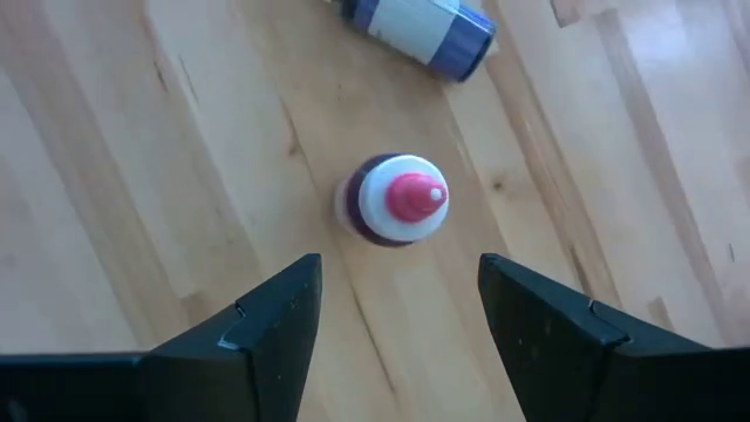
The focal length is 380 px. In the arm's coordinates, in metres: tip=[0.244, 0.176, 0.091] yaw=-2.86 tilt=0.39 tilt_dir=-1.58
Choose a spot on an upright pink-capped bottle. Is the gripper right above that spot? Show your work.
Upright pink-capped bottle: pixel (394, 201)
Going straight down, the gripper lands at: (371, 246)
Error right in the image ~ -0.004 m
Error up in the image ~ 0.021 m
Image right, in the arm's axes = (cos(yaw), sin(yaw)) = (cos(-2.86), sin(-2.86)) = (-0.961, -0.278)
Image up, in the arm's axes = (-sin(yaw), cos(yaw)) = (0.278, -0.961)
Move = error right * image right + error up * image up = -0.004 * (-0.961, -0.278) + 0.021 * (0.278, -0.961) = (0.010, -0.019) m
Target = tip + move = (0.244, 0.176) + (0.010, -0.019) = (0.254, 0.157) m
Distance to move = sqrt(0.010**2 + (-0.019)**2) = 0.021 m
Lined up (within 0.02 m)? 0.021 >= 0.02, so no
